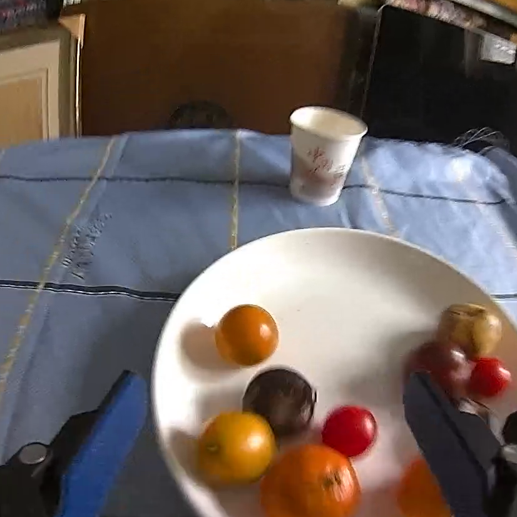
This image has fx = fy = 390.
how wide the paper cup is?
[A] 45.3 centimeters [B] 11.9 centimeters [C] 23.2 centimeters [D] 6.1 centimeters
D
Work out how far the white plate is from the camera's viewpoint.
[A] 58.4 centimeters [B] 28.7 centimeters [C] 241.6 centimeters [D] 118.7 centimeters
B
